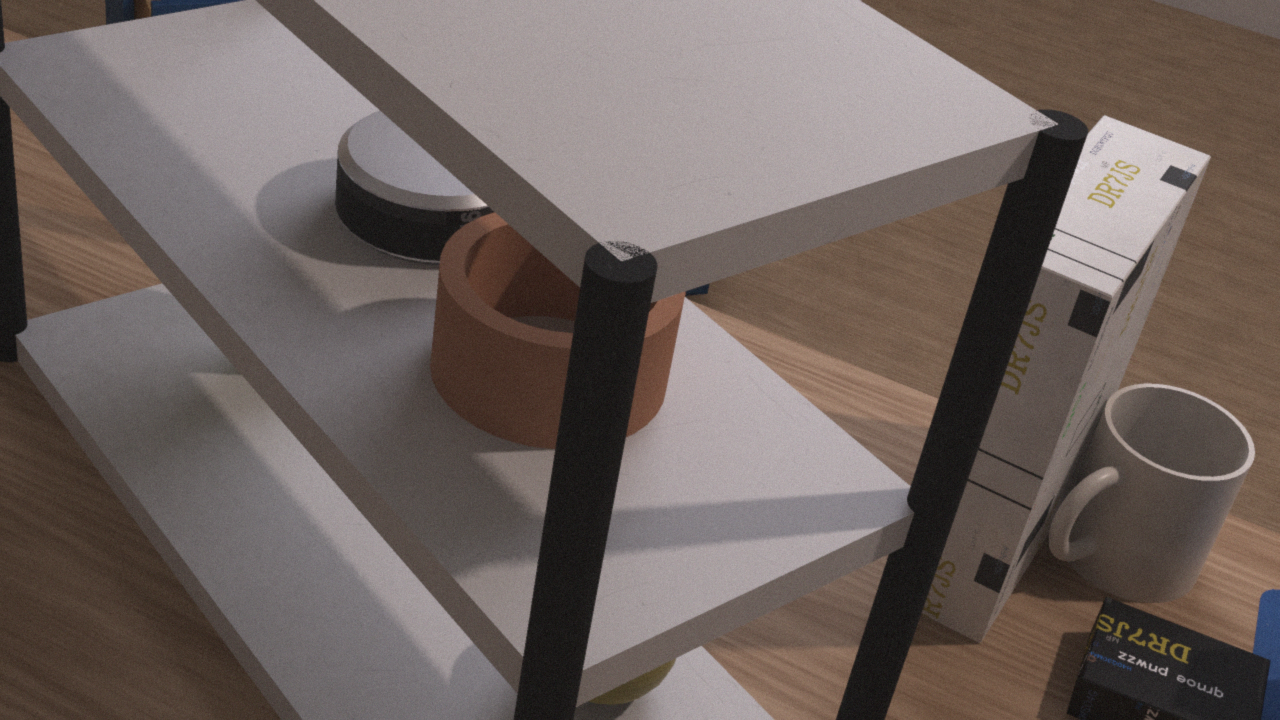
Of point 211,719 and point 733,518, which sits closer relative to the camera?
point 733,518

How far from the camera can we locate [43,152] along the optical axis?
43.14 inches

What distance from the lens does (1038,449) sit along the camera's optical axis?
31.22 inches

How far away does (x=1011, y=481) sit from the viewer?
80.9 centimetres

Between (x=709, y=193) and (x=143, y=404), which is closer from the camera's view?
(x=709, y=193)

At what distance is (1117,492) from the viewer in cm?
88.2

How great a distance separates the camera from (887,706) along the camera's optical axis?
0.716 m

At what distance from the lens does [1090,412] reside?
0.864 m

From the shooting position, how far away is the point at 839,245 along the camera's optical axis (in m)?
2.896

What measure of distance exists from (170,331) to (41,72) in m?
0.177

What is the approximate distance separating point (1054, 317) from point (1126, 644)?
189mm

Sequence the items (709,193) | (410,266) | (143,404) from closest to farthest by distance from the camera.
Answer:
(709,193) → (410,266) → (143,404)

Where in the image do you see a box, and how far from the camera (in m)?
(1163,672), 0.831 m

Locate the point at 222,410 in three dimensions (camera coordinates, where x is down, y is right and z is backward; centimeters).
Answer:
(2.6, -21.7, -89.5)

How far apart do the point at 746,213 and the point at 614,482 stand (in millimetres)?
86

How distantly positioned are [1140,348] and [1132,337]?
1.968m

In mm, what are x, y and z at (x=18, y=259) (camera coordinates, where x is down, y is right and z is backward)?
(-52, -324, -896)

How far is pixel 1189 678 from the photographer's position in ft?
2.723
